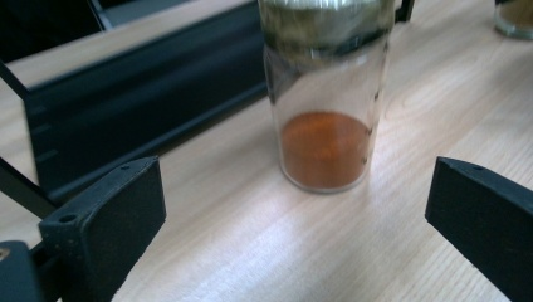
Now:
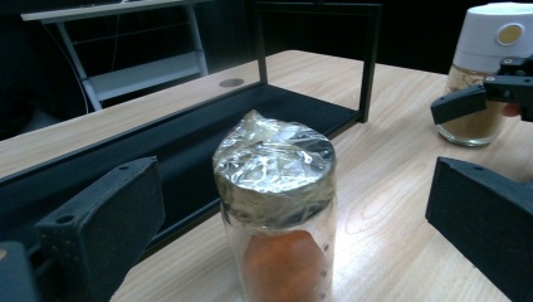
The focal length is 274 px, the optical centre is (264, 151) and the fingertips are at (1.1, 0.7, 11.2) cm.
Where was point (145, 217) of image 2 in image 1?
[187, 104]
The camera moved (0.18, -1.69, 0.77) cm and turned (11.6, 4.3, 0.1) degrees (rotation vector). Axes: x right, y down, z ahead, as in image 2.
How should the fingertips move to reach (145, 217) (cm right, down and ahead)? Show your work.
In image 1: (187, 104)
Lens distortion: small
Without the rotation = (187, 104) rotated by (-11.6, -4.3, -0.1) degrees = (165, 160)
Parallax in y = 160 - 217 = -57 px
Pixels from centre = 160 - 151 = 9 px
Depth = (focal length · move down - pixels from centre · move ahead) / parallax = (274 · (-1.69) - 9 · 0.77) / (-57) = (-463.06 - 6.93) / (-57) = -469.99 / (-57) = 8.2 cm
Right of the camera = (x - centre x) · depth / focal length = (145 - 264) · 8.2 / 274 = -3.6 cm
Down from the camera = (y - centre y) · depth / focal length = (217 - 151) · 8.2 / 274 = 2.0 cm
Offset = (right, down, depth) - fingertips = (-3.6, 2.0, 8.2) - (1.1, 0.7, 11.2) = (-4.7, 1.3, -3.0) cm
Is that point where the fingertips would close? maybe
